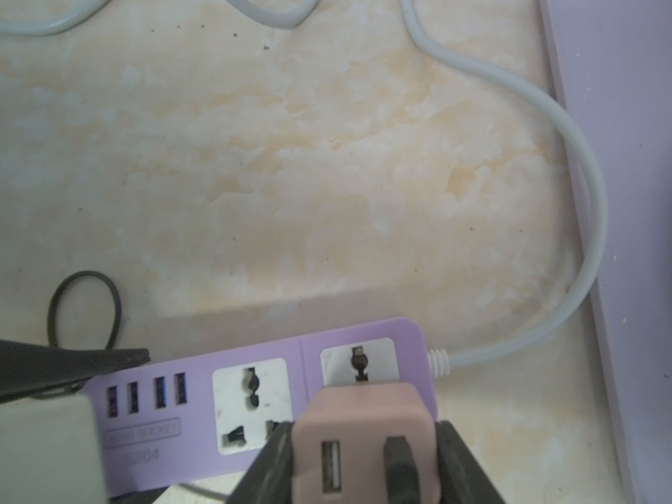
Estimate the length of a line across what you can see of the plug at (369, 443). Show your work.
Actual span ≈ 3.7 cm
Edge pixels: (292, 443), (436, 443)
Span in the image = 436 - 292 = 144 px
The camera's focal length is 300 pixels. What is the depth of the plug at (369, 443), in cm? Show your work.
Depth = focal length * actual span / span in the image = 300 * 3.7 / 144 = 7.7 cm
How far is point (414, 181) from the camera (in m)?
0.169
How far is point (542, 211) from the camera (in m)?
0.164
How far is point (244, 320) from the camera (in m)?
0.161
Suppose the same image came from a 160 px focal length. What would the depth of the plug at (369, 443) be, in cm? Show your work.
Depth = focal length * actual span / span in the image = 160 * 3.7 / 144 = 4.1 cm
